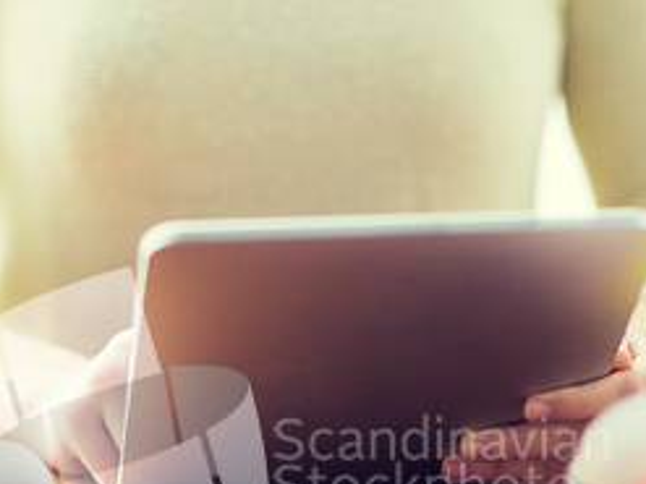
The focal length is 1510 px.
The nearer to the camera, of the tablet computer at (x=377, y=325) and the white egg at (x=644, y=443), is the white egg.
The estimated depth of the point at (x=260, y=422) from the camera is 74 cm.
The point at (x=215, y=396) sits 72 cm from the camera.
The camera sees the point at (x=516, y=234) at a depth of 61 cm.
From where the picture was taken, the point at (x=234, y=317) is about 66 cm away.
